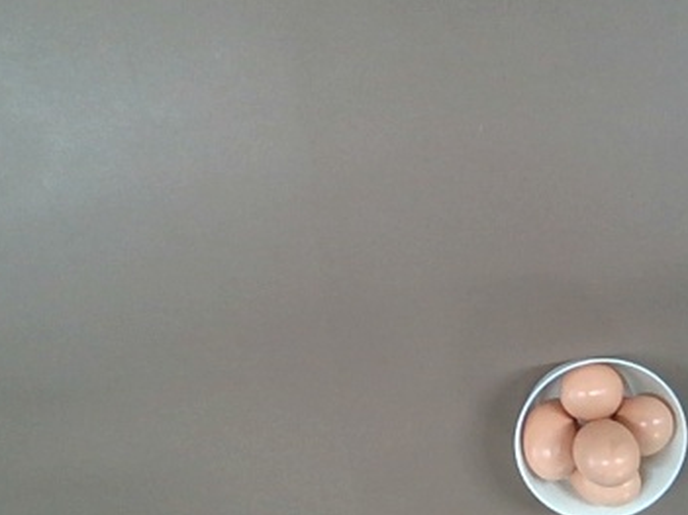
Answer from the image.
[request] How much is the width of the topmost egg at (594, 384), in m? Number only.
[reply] 0.043
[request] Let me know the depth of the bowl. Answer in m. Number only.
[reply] 0.531
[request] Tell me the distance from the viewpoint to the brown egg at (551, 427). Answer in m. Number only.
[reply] 0.524
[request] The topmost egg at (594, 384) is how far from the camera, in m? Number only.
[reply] 0.512
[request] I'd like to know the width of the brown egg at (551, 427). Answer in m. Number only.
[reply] 0.033
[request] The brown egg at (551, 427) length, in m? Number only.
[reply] 0.053
